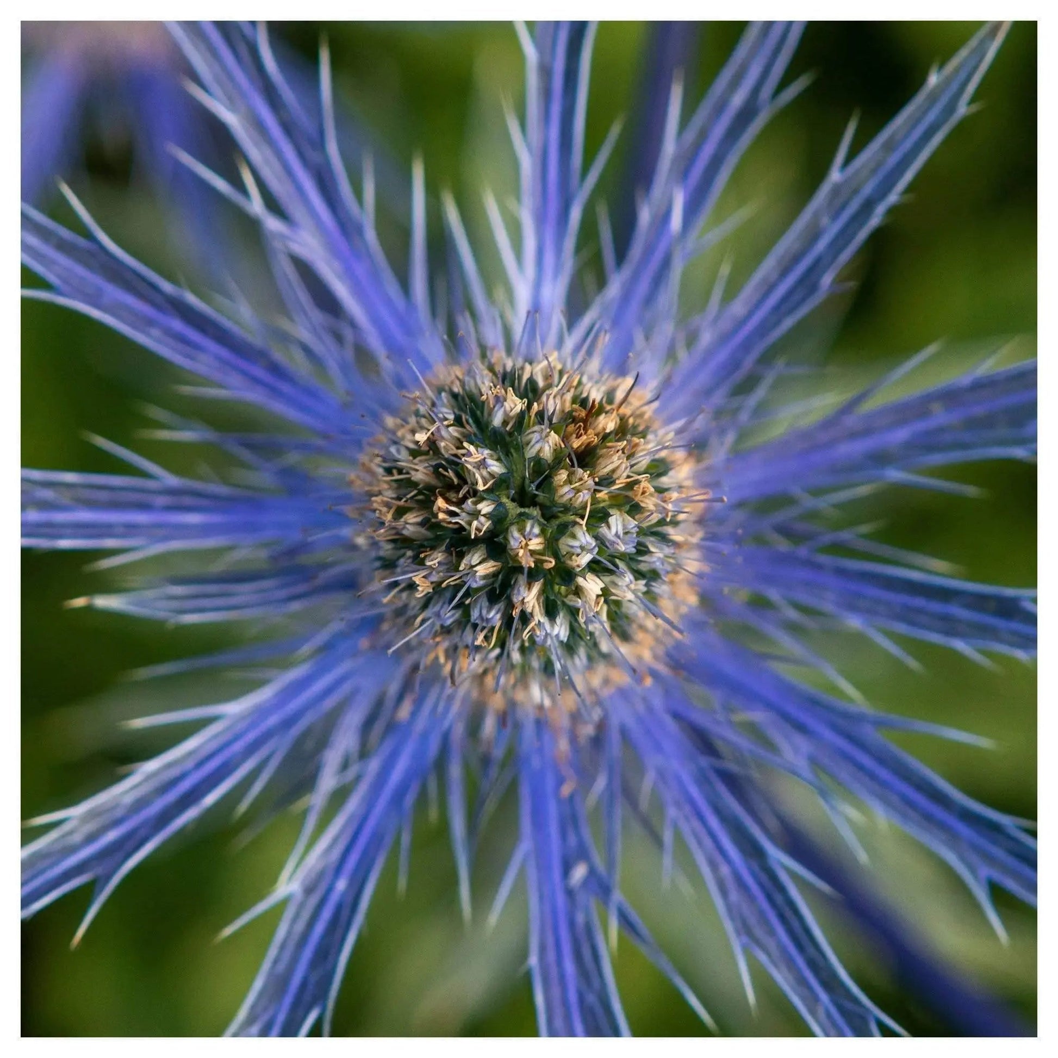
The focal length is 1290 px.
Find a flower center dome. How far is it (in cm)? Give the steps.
Position in the image: (531, 528)
Opposite edges: (455, 369), (607, 686)
Size in pixels = sqrt((607 - 455)^2 + (686 - 369)^2) = 352 px
Physical size: about 1.9 cm
Distance = focal length * physical size / size in pixels = 1290 * 1.9 / 352 = 7.0 cm
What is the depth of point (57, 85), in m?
0.101
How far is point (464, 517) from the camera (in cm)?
7.0
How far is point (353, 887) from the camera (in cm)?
7.4
